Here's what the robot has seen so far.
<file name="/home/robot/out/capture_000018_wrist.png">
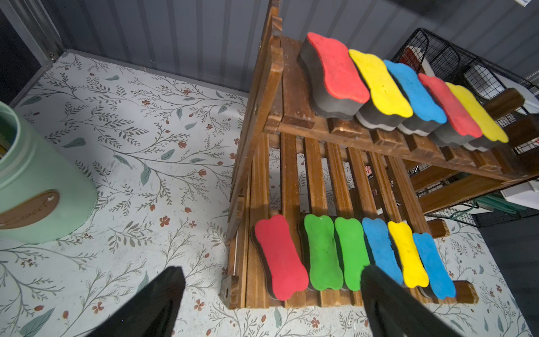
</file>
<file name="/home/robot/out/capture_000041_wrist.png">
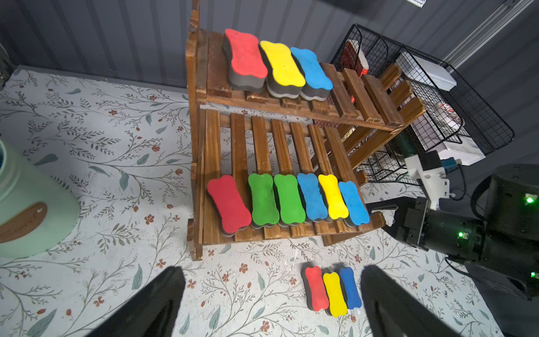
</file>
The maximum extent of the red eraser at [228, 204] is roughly 67 millimetres.
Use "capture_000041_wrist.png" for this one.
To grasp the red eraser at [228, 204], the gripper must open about 33 millimetres.
